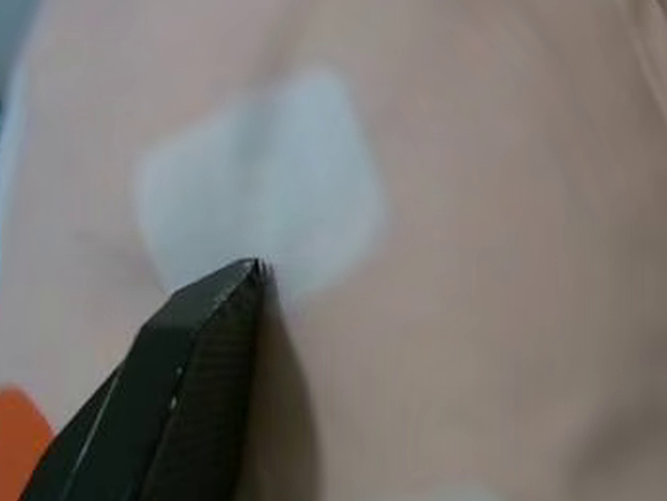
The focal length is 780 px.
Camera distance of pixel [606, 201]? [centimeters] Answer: Its depth is about 9.8 centimeters.
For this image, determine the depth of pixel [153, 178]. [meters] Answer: It's 0.124 meters away.
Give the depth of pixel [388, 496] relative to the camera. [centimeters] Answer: About 9.2 centimeters from the camera.
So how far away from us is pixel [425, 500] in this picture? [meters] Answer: Somewhere near 0.089 meters.
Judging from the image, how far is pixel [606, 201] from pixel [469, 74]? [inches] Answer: Roughly 1.0 inches.
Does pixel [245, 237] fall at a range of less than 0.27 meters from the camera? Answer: Yes.
